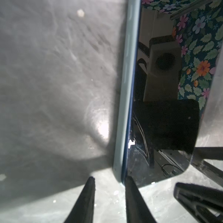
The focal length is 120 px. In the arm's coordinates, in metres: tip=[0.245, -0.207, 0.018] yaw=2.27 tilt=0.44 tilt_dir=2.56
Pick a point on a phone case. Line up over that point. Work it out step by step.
Phone case: at (125, 96)
Where the gripper would land: (104, 172)
Gap right in the picture: about 0.013 m
Gap up in the picture: about 0.061 m
Picture right, in the arm's axes = (cos(yaw), sin(yaw)) = (cos(2.27), sin(2.27)) = (-0.644, 0.765)
Picture up, in the arm's axes = (-sin(yaw), cos(yaw)) = (-0.765, -0.644)
Move = gap right * picture right + gap up * picture up = 0.013 * (-0.644, 0.765) + 0.061 * (-0.765, -0.644) = (-0.055, -0.029) m
Goal = tip + move = (0.245, -0.207) + (-0.055, -0.029) = (0.190, -0.236) m
Length of the move = sqrt((-0.055)^2 + (-0.029)^2) = 0.062 m
Lined up already (within 0.02 m)? 0.062 >= 0.02, so no
